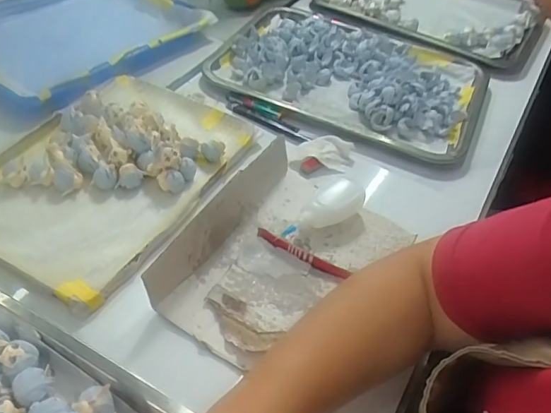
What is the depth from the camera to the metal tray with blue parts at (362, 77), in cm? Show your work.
Edge pixels: (225, 41), (478, 121)
True span across the view ≈ 36.2 cm
Span in the image = √((478 − 225)² + (121 − 41)²) = 265 px
Focal length ≈ 490 px
Distance from the camera = focal length × true span ÷ span in the image = 490 × 36.2 ÷ 265 = 66.9 cm
